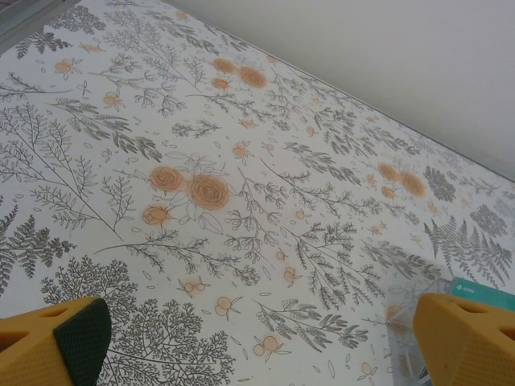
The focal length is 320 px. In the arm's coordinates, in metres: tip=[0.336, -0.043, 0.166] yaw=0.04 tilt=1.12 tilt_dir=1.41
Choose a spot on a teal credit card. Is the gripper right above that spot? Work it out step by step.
Teal credit card: pixel (463, 289)
Going straight down, the gripper lands at: (171, 375)
Offset right in the picture ≈ 0.223 m
Offset up in the picture ≈ 0.066 m
Picture right, in the arm's axes = (cos(yaw), sin(yaw)) = (cos(0.04), sin(0.04)) = (0.999, 0.040)
Picture up, in the arm's axes = (-sin(yaw), cos(yaw)) = (-0.040, 0.999)
Move = offset right · picture right + offset up · picture up = 0.223 · (0.999, 0.040) + 0.066 · (-0.040, 0.999) = (0.220, 0.075) m
Target = tip + move = (0.336, -0.043) + (0.220, 0.075) = (0.556, 0.032) m
Distance to move = √(0.220² + 0.075²) = 0.232 m
Lined up (within 0.02 m)? 0.232 ≥ 0.02, so no
